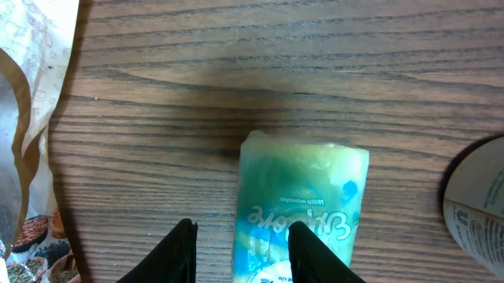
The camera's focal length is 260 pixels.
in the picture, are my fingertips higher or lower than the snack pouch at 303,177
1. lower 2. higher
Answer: 1
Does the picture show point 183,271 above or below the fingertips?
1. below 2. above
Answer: 1
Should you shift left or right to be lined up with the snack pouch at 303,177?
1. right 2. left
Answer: 1
